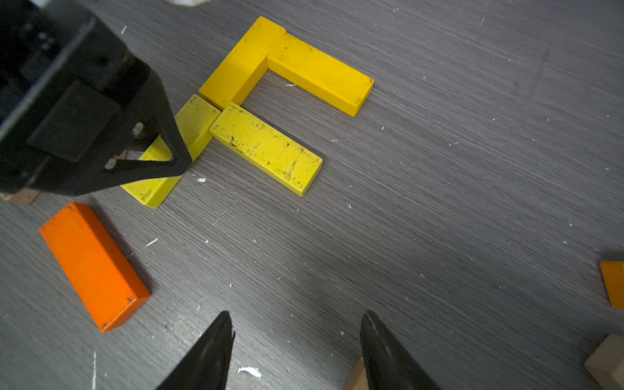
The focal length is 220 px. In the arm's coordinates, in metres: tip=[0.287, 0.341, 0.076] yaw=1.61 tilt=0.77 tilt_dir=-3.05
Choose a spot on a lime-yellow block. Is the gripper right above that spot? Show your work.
Lime-yellow block: at (291, 164)
Spot straight below the gripper: (308, 301)
Offset right in the picture: about -0.012 m
Offset up in the picture: about 0.091 m
Picture right, in the arm's axes = (cos(yaw), sin(yaw)) = (cos(1.61), sin(1.61)) = (-0.039, 0.999)
Picture up, in the arm's axes = (-sin(yaw), cos(yaw)) = (-0.999, -0.039)
Move = offset right * picture right + offset up * picture up = -0.012 * (-0.039, 0.999) + 0.091 * (-0.999, -0.039) = (-0.090, -0.016) m
New position = tip + move = (0.287, 0.341) + (-0.090, -0.016) = (0.197, 0.325) m
Length of the move = sqrt((-0.090)^2 + (-0.016)^2) = 0.091 m
Lined up (within 0.02 m)? 0.091 >= 0.02, so no
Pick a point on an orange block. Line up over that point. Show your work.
Orange block: at (111, 290)
Spot straight below the gripper: (308, 301)
Offset right in the picture: about -0.131 m
Offset up in the picture: about 0.007 m
Picture right, in the arm's axes = (cos(yaw), sin(yaw)) = (cos(1.61), sin(1.61)) = (-0.039, 0.999)
Picture up, in the arm's axes = (-sin(yaw), cos(yaw)) = (-0.999, -0.039)
Move = offset right * picture right + offset up * picture up = -0.131 * (-0.039, 0.999) + 0.007 * (-0.999, -0.039) = (-0.002, -0.131) m
New position = tip + move = (0.287, 0.341) + (-0.002, -0.131) = (0.285, 0.210) m
Length of the move = sqrt((-0.002)^2 + (-0.131)^2) = 0.131 m
Lined up before the move (within 0.02 m)? 0.131 >= 0.02, so no
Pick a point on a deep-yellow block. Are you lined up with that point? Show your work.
Deep-yellow block: at (230, 83)
Spot straight below the gripper: (308, 301)
Offset right in the picture: about -0.065 m
Offset up in the picture: about 0.161 m
Picture right, in the arm's axes = (cos(yaw), sin(yaw)) = (cos(1.61), sin(1.61)) = (-0.039, 0.999)
Picture up, in the arm's axes = (-sin(yaw), cos(yaw)) = (-0.999, -0.039)
Move = offset right * picture right + offset up * picture up = -0.065 * (-0.039, 0.999) + 0.161 * (-0.999, -0.039) = (-0.158, -0.071) m
New position = tip + move = (0.287, 0.341) + (-0.158, -0.071) = (0.129, 0.270) m
Length of the move = sqrt((-0.158)^2 + (-0.071)^2) = 0.173 m
Lined up (within 0.02 m)? 0.173 >= 0.02, so no
